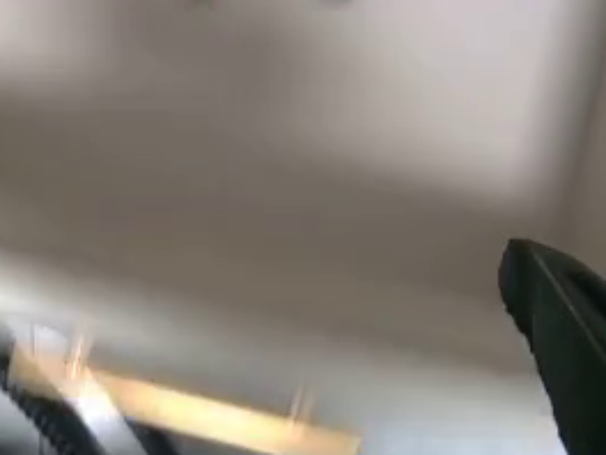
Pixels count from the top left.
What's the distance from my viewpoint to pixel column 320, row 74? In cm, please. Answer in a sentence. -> Pixel column 320, row 74 has a depth from the camera of 40 cm.
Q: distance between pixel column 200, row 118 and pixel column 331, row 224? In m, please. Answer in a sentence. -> Going straight from pixel column 200, row 118 to pixel column 331, row 224 covers 0.09 m.
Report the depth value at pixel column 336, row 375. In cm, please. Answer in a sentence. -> Relative to the camera, pixel column 336, row 375 sits at a depth of 23 cm.
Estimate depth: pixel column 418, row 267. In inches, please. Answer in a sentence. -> Pixel column 418, row 267 is at a depth of 16 in.
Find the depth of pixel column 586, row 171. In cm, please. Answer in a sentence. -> Along the camera's viewing axis, pixel column 586, row 171 is 39 cm out.
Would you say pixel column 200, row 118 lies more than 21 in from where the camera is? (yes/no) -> no
